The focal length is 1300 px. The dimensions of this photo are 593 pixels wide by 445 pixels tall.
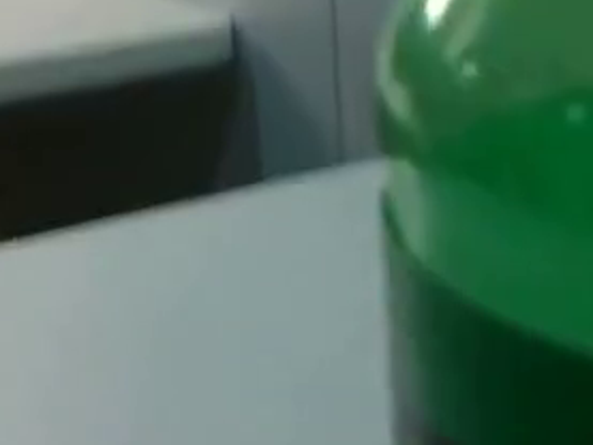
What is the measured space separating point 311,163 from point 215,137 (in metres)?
0.14

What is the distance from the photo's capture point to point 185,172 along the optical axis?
3.420ft

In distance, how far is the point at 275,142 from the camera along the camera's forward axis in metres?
0.90

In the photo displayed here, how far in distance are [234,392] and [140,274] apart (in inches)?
4.20

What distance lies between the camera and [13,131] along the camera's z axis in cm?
137.4

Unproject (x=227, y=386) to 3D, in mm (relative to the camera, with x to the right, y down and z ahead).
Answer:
(-21, 50, 396)

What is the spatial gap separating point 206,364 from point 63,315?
0.07 meters

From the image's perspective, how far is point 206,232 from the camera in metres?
0.53

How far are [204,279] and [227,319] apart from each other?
4.0 cm

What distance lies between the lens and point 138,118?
109.9cm

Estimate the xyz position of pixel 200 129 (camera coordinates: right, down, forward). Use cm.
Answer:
(-7.3, -7.1, 100.2)

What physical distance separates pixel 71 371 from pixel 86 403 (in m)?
0.03

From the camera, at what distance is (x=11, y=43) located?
91.8 centimetres

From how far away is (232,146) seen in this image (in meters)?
0.96

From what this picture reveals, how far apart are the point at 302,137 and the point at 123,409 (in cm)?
49.7

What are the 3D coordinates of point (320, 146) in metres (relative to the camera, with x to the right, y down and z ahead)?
(0.015, -0.050, 0.850)

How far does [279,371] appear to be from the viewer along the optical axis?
0.41 meters

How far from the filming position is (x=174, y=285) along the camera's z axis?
47.6 centimetres
